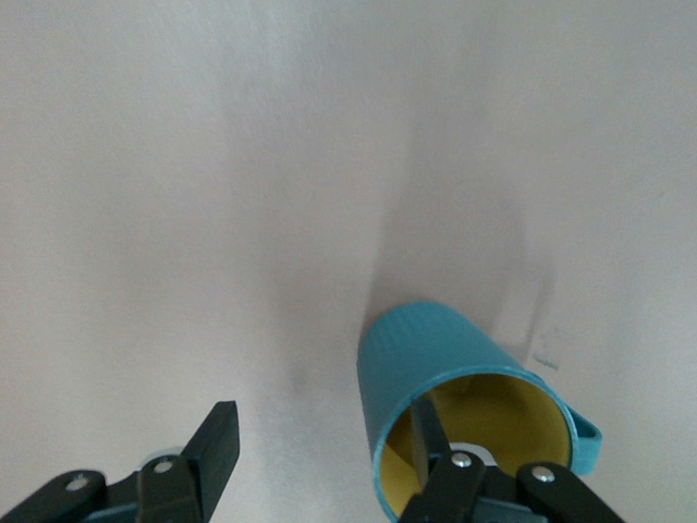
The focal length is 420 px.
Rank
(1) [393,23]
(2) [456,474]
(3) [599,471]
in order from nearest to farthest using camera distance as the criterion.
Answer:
(2) [456,474]
(1) [393,23]
(3) [599,471]

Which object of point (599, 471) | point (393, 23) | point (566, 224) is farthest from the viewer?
point (599, 471)

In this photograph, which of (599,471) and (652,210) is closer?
(652,210)

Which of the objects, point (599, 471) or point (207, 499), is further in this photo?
point (599, 471)

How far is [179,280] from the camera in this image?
23.9cm

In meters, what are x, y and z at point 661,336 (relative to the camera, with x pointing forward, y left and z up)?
(0.266, -0.198, -0.047)

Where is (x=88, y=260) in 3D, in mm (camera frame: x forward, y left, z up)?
(234, 147, 1)

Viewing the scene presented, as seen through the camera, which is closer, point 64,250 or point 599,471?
point 64,250

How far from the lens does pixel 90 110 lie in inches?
8.61

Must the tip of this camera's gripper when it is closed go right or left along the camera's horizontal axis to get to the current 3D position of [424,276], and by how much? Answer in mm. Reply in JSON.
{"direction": "right", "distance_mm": 54}

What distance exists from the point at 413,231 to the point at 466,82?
0.282 ft

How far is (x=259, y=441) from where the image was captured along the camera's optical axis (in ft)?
0.860

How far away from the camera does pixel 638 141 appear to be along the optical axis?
0.241 metres

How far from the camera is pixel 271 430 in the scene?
26.1 centimetres

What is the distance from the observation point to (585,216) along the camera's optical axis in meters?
0.247

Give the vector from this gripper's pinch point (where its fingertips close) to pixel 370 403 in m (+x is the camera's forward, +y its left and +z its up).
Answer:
(0.017, -0.019, -0.001)

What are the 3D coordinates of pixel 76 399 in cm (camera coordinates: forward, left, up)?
(24.9, 16.3, -8.1)

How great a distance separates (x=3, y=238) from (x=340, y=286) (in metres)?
0.186

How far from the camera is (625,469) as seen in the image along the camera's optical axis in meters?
0.284

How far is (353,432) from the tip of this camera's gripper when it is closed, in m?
0.112

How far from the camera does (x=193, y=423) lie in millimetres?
257

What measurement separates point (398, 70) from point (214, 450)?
19.9 cm

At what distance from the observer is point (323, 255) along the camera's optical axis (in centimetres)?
24.2

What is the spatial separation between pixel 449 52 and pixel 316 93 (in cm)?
7.5

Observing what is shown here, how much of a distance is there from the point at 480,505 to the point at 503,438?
11.7 cm

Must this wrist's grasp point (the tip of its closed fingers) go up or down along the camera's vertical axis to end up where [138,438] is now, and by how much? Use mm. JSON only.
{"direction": "down", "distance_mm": 48}

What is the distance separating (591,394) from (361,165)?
0.209 metres
